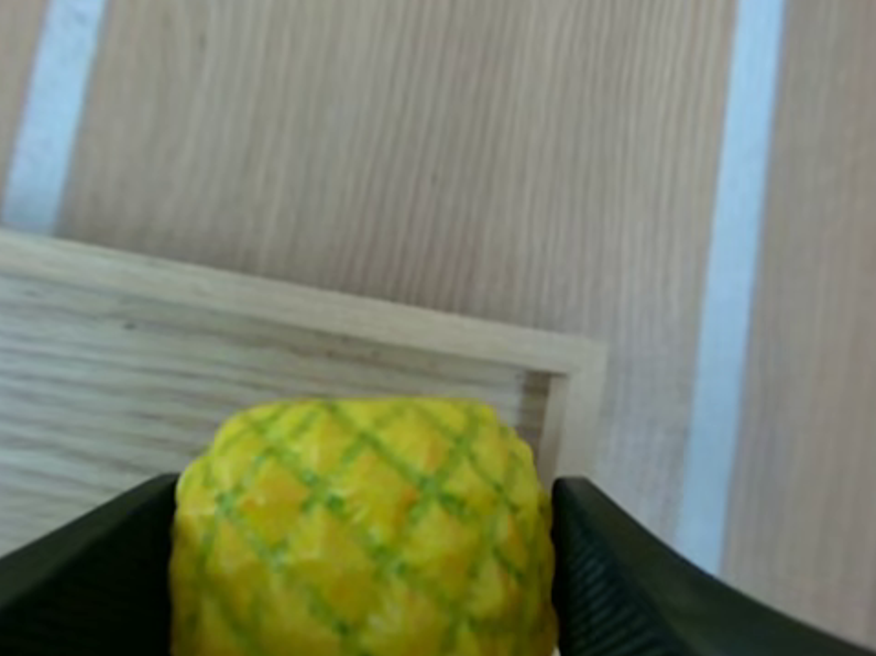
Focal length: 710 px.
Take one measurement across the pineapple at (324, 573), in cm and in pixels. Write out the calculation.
True span ≈ 5.5 cm
Opposite edges: (171, 574), (552, 572)
Span in pixels = sqrt((552 - 171)^2 + (574 - 572)^2) = 381 px
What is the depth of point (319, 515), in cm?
9.3
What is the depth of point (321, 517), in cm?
9.3
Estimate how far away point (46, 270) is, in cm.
13.6
